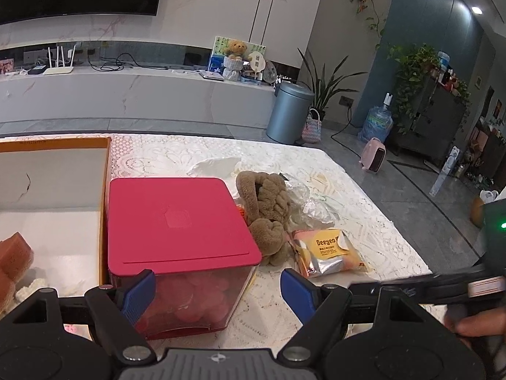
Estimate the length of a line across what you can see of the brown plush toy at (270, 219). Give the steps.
Real span ≈ 12.9 cm
Opposite edges: (257, 172), (283, 262)
Span in the image = √((283 − 257)² + (262 − 172)²) = 94 px
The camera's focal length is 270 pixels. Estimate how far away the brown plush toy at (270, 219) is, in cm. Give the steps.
Depth = focal length × real span / span in the image = 270 × 12.9 / 94 = 37.1 cm
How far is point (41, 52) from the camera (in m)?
1.380
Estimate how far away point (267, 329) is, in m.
0.290
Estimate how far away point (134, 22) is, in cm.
147.1
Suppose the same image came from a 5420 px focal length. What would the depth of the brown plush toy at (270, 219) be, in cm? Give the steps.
Depth = focal length × real span / span in the image = 5420 × 12.9 / 94 = 743.8 cm
